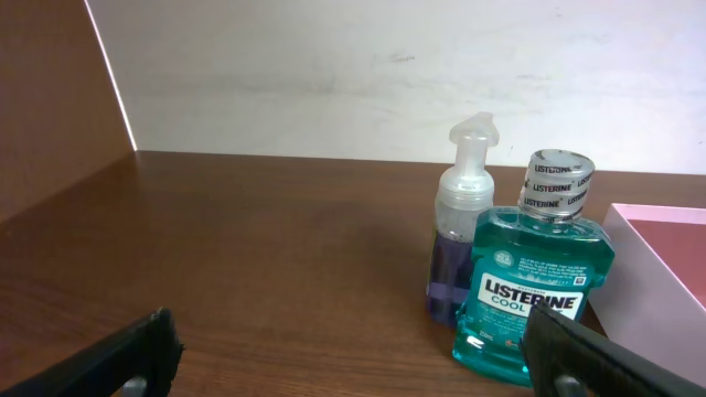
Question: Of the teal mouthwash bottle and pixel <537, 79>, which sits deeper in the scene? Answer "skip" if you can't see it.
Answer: pixel <537, 79>

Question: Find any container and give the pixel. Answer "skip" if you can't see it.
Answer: <662, 265>

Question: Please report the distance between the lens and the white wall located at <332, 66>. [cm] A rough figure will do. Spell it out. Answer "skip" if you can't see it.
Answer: fifty-eight centimetres

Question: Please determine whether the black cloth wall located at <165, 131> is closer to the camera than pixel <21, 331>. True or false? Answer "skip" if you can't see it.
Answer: skip

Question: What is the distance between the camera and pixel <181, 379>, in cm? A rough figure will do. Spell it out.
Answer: twenty-eight centimetres

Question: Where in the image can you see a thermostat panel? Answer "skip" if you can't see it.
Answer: skip

